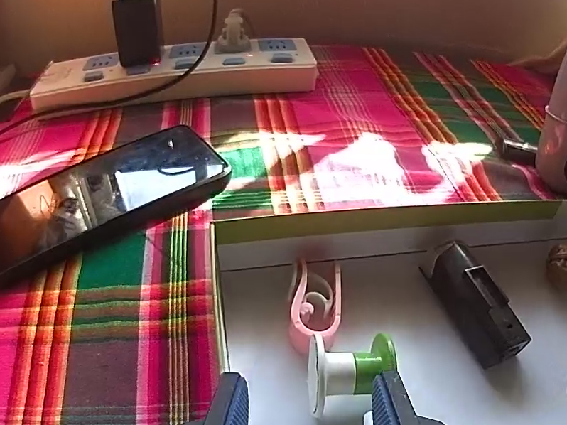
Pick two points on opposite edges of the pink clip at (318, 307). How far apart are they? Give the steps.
True size ≈ 2.3 cm
Opposite edges: (289, 307), (340, 308)
Size in pixels = √((340 - 289)² + (308 - 307)²) = 51 px
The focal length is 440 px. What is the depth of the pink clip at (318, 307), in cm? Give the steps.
Depth = focal length × true size / size in pixels = 440 × 2.3 / 51 = 19.8 cm
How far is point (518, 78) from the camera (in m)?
0.451
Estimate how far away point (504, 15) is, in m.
0.445
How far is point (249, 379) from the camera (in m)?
0.183
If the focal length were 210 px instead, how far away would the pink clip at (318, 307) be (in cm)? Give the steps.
Depth = focal length × true size / size in pixels = 210 × 2.3 / 51 = 9.5 cm
